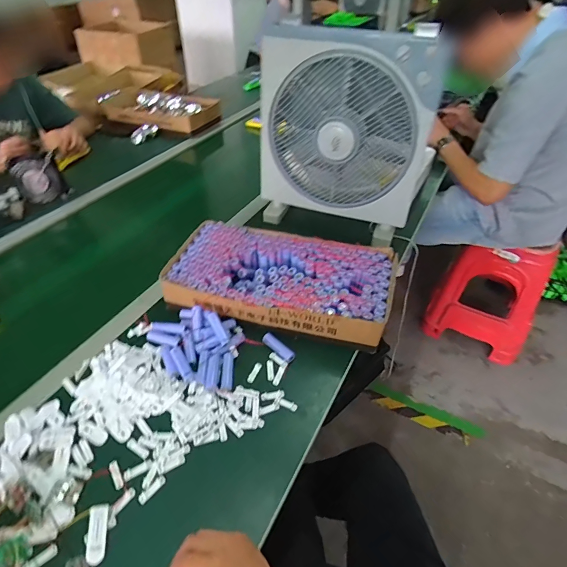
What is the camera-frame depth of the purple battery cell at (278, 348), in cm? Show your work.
Edges: (263, 335), (293, 360)
Actual size across the line of sight ≈ 6.9 cm
Apparent size = √((293 - 263)² + (360 - 335)²) = 39 px
Focal length ≈ 380 px
Depth = focal length × actual size / apparent size = 380 × 6.9 / 39 = 67.2 cm
